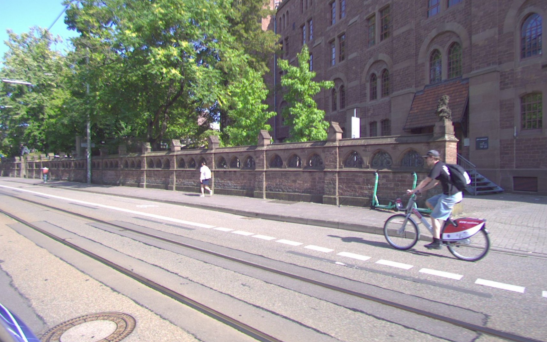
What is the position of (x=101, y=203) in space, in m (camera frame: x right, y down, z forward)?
(-7.34, 1.36, 13.68)

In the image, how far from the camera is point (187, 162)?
1749 centimetres

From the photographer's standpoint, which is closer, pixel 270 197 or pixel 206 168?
pixel 270 197

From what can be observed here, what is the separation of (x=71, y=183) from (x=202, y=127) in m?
12.7

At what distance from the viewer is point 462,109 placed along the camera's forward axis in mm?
16344

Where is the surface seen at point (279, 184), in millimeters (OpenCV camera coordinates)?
(251, 558, 13081)

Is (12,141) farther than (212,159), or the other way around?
(12,141)

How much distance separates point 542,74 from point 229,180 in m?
14.6

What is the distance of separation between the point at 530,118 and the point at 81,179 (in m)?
31.9

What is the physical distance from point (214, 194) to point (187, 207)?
3184 millimetres

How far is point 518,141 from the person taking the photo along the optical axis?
14858 millimetres

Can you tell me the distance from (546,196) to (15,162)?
6687 centimetres

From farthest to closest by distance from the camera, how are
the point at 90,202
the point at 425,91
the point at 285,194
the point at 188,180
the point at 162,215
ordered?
the point at 425,91, the point at 188,180, the point at 90,202, the point at 285,194, the point at 162,215

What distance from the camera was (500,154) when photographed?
606 inches

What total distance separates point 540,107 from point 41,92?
56.2 metres

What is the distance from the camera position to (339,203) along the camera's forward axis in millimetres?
11165

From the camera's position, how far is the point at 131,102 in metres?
21.0

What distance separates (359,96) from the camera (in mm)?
24567

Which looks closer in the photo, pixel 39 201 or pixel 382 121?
pixel 39 201

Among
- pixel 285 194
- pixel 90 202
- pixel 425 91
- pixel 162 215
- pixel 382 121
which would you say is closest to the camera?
pixel 162 215

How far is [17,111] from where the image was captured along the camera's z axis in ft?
140

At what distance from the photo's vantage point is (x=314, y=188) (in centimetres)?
1195

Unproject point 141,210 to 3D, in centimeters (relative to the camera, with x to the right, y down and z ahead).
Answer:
(-472, 137, 1144)
